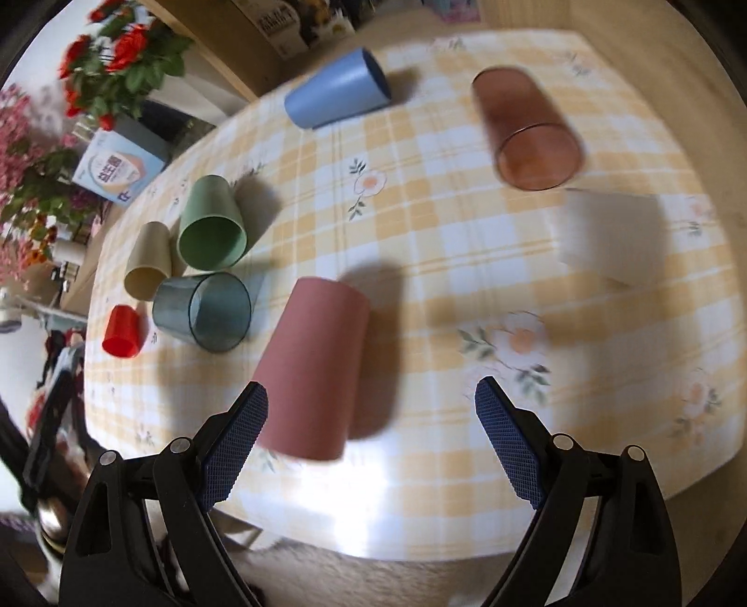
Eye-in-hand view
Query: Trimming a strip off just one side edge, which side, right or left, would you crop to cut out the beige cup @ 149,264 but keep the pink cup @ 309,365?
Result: left
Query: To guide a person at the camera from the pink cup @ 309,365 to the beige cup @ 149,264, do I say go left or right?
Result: left
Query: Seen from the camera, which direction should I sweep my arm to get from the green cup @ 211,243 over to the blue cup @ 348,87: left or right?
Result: right
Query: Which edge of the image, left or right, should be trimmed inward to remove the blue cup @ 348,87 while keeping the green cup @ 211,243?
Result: right
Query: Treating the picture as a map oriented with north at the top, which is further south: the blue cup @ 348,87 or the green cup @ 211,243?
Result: the green cup
